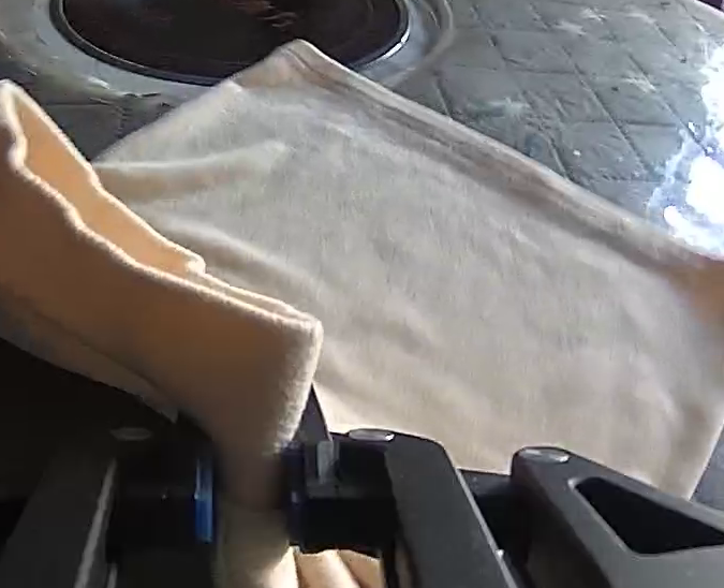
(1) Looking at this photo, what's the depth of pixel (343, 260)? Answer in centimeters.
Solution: 32cm.
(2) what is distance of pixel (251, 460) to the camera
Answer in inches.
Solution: 5in.
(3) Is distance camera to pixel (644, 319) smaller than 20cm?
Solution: No.
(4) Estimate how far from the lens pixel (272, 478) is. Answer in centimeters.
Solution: 13cm.
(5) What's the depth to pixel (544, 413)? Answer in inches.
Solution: 11in.
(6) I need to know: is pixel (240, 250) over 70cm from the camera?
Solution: No.
